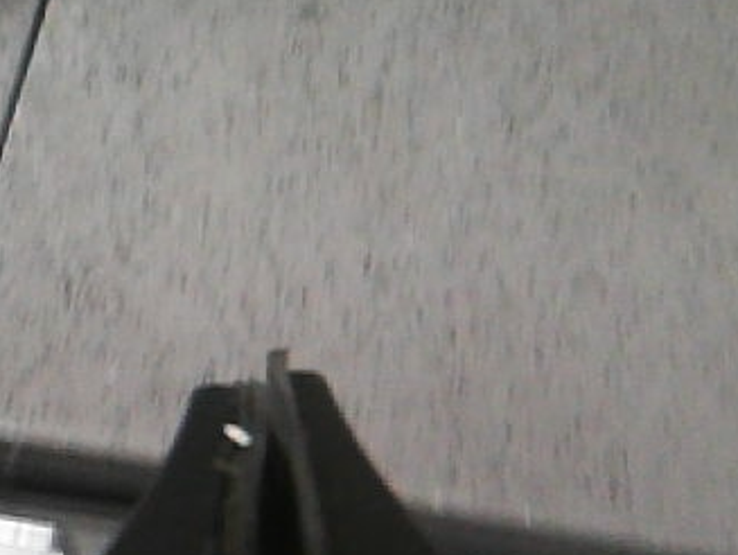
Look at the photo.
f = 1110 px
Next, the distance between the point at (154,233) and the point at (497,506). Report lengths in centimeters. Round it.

The distance is about 12 centimeters.

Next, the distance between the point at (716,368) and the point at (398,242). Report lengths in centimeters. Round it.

The distance is about 9 centimeters.

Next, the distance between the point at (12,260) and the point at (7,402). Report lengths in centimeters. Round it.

The distance is about 4 centimeters.

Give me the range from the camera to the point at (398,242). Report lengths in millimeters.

321 millimeters, roughly.

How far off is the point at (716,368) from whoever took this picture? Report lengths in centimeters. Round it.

Looks like 32 centimeters.

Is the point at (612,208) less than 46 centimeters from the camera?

Yes.

